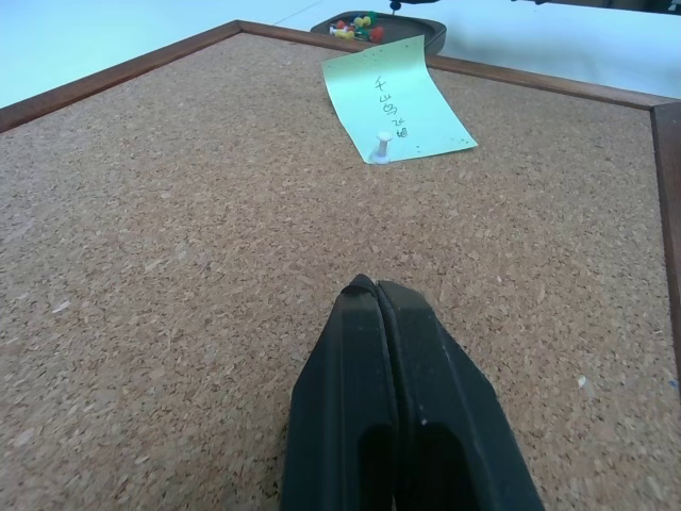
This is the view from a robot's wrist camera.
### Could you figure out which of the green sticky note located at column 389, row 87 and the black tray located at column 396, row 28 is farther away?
The black tray

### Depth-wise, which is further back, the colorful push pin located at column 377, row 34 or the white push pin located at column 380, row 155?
The colorful push pin

